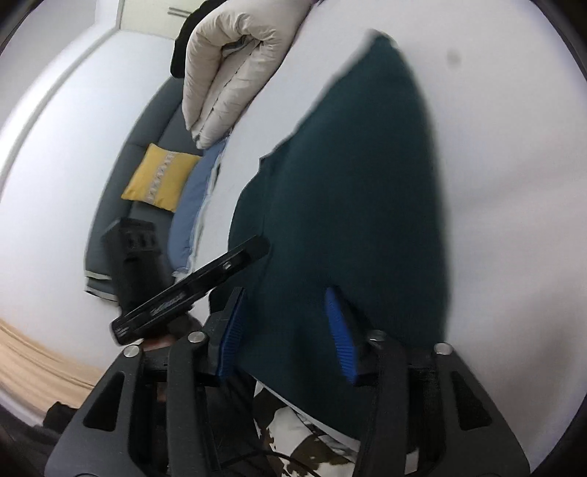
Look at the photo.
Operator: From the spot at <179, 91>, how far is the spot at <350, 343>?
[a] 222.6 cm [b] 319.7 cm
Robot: [a] 222.6 cm
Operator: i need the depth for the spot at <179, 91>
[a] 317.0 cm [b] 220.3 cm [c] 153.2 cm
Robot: [c] 153.2 cm
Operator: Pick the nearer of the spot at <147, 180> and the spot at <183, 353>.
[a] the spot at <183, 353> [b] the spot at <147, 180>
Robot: [a] the spot at <183, 353>
